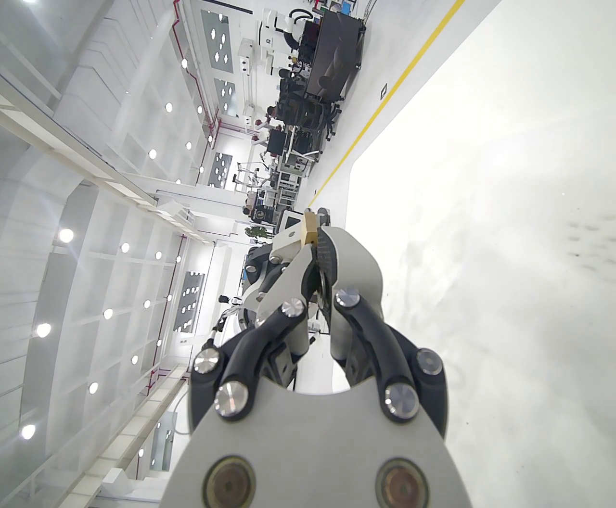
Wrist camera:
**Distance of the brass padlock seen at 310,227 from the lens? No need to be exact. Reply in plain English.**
Depth: 6 inches.

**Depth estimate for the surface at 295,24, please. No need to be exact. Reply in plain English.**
The depth is 122 inches.

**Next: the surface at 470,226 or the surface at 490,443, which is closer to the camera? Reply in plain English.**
Looks like the surface at 490,443.

